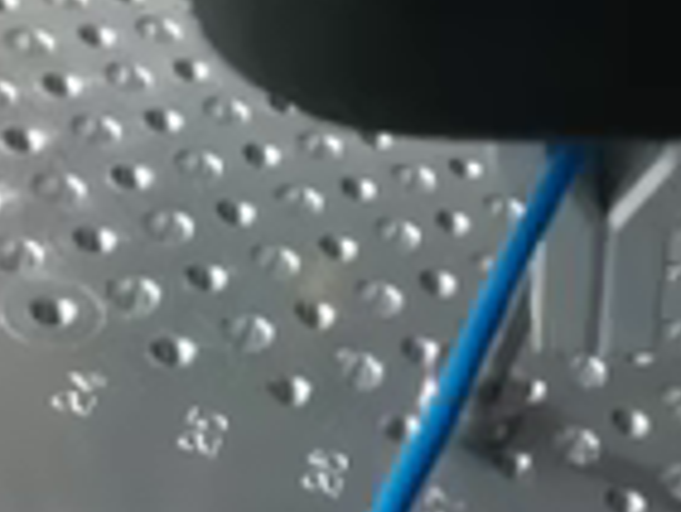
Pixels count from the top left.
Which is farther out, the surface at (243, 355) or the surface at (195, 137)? the surface at (195, 137)
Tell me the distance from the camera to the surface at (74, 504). 216 mm
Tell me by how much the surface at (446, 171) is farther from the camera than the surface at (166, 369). 62 mm
